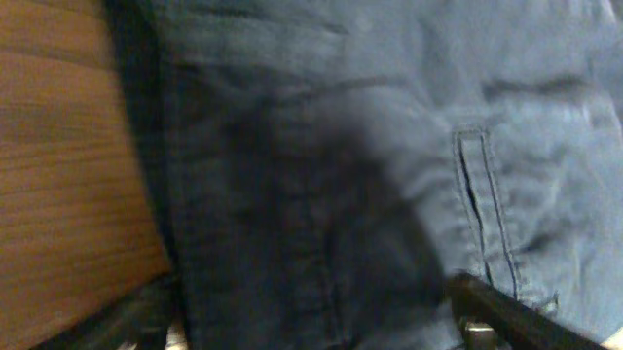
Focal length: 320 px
* **the garment @ [390, 132] alignment move from the gripper's centerline:** 1.4 in right, then 1.1 in up
* **fingers to the garment @ [390, 132] forward along the gripper's pointing direction:** 2.5 in
